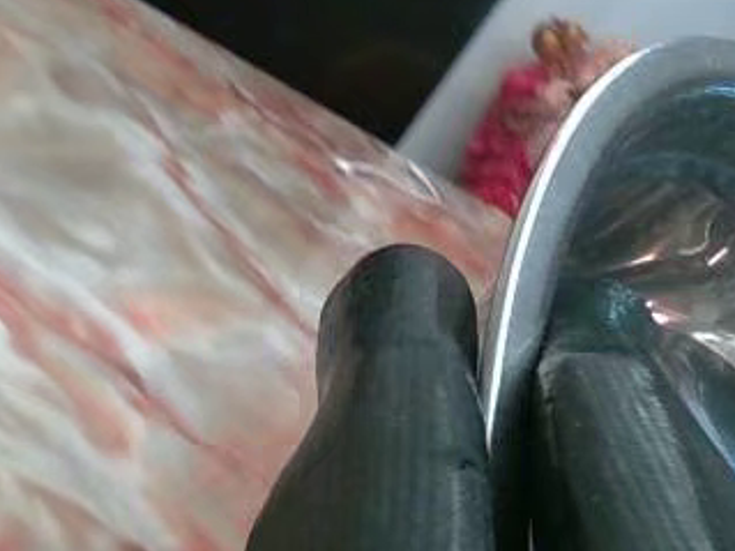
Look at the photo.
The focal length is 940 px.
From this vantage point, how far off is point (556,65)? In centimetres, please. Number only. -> 155.2
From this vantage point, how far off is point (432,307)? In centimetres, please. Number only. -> 8.7
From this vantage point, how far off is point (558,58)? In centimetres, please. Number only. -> 155.0
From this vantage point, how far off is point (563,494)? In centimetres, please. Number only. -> 6.8
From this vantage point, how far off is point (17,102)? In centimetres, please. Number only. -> 51.3
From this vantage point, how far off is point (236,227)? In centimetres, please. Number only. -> 56.4
